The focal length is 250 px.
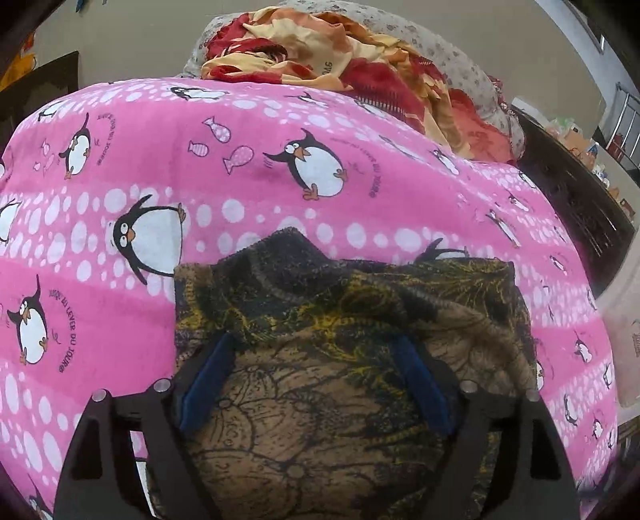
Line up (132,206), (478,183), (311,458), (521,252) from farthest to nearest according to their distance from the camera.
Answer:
1. (478,183)
2. (521,252)
3. (132,206)
4. (311,458)

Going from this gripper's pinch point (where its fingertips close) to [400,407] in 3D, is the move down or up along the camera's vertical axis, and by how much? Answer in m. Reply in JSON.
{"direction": "down", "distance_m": 0.019}

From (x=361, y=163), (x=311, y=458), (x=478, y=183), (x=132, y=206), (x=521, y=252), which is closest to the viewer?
(x=311, y=458)

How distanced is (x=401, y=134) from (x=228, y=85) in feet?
0.685

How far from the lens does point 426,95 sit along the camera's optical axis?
50.9 centimetres

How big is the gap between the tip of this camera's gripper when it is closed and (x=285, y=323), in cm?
3.8

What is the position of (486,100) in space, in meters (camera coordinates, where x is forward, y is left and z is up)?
(0.603, -0.644, 0.636)

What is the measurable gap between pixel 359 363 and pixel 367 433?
0.095 feet

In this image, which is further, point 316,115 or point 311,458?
point 316,115

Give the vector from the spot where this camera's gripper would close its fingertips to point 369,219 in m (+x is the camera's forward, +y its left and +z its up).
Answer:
(0.013, -0.032, 0.064)

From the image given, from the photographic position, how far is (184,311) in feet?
0.333

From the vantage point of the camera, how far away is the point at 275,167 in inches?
5.40

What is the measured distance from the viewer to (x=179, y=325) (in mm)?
99

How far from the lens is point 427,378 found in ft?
0.240

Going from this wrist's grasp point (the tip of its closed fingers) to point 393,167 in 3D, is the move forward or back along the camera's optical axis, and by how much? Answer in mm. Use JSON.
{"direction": "forward", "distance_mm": 26}

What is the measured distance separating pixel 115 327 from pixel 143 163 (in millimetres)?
98

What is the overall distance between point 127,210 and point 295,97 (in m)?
0.192

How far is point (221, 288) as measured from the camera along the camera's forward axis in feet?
0.338

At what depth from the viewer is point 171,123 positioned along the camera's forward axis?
4.67 inches

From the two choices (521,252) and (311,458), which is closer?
(311,458)

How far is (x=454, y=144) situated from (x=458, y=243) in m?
0.638

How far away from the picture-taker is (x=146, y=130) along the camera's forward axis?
0.374 ft

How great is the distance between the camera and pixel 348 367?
0.090 metres

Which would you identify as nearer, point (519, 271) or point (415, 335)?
point (415, 335)

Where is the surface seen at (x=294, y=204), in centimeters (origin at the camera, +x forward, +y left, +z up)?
(13.8, 1.3, 3.6)

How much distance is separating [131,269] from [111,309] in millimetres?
26

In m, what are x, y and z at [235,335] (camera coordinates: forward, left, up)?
(0.096, 0.034, -0.028)
